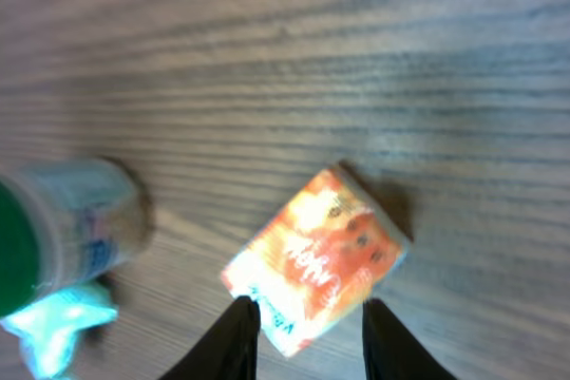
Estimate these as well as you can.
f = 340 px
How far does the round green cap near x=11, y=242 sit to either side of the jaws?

left 12.5 centimeters

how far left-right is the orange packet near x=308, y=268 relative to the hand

left 0.4 centimeters

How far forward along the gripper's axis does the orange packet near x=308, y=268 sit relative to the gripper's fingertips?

about 4.5 centimeters

